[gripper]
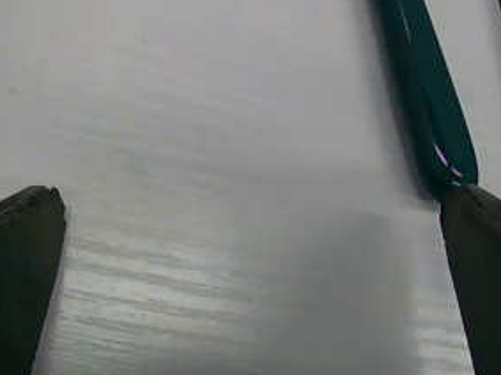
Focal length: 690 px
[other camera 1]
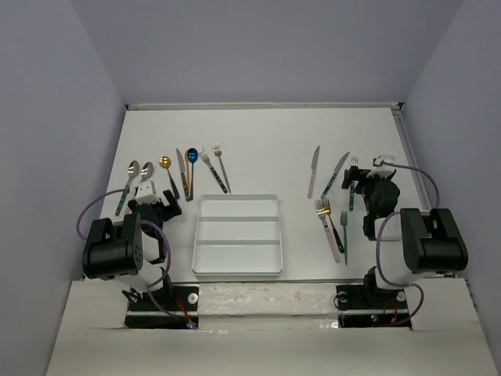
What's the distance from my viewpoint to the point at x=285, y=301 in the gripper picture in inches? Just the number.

6.3

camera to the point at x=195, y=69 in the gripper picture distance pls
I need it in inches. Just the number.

6.8

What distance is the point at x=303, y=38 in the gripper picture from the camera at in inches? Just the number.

7.0

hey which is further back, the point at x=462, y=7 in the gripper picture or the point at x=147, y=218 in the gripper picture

point at x=462, y=7 in the gripper picture

